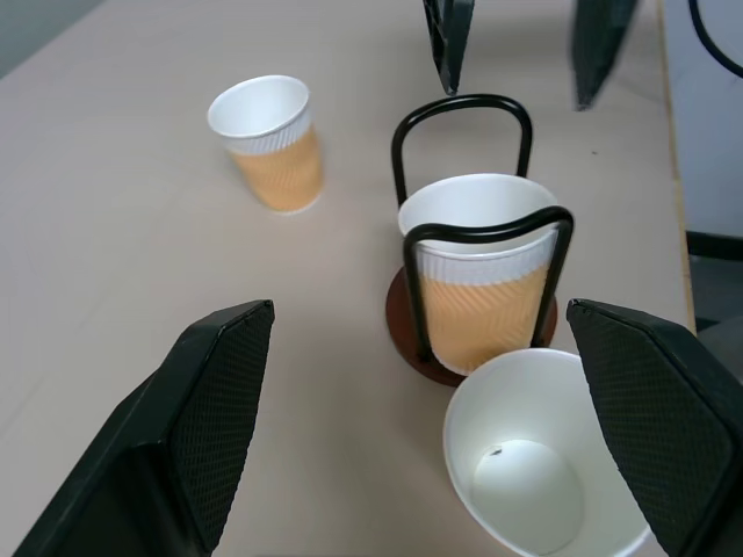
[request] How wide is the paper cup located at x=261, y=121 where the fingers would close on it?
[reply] Somewhere near 6.1 cm.
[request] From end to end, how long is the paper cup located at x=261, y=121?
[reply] Roughly 9.8 cm at its longest.
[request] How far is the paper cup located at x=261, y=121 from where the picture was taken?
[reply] Somewhere near 34.7 cm.
